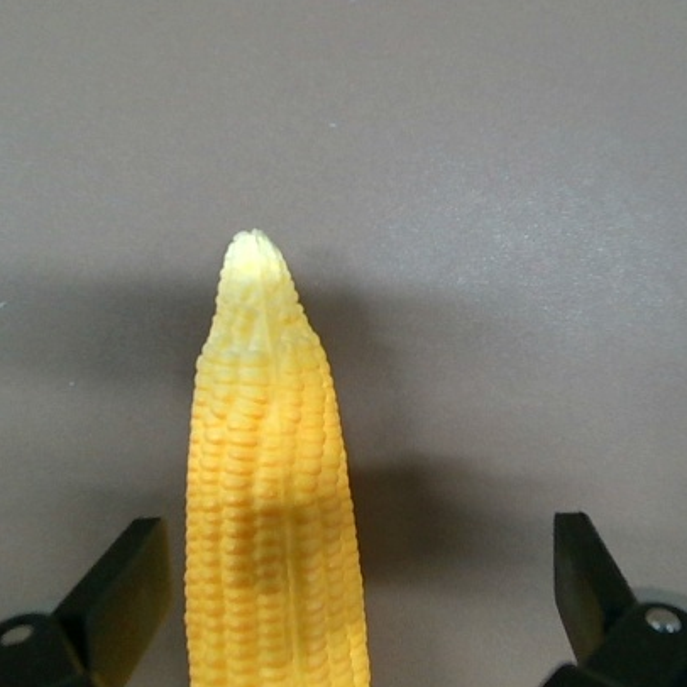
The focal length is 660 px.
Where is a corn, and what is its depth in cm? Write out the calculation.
Position in the image: (273, 571)
Edges: (188, 468), (345, 457)
Size in the image = √((345 − 188)² + (468 − 457)²) = 157 px
Real size ≈ 4.1 cm
Distance = focal length × real size ÷ size in the image = 660 × 4.1 ÷ 157 = 17.2 cm
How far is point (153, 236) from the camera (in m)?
0.204
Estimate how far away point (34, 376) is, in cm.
20.4
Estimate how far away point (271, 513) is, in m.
0.164
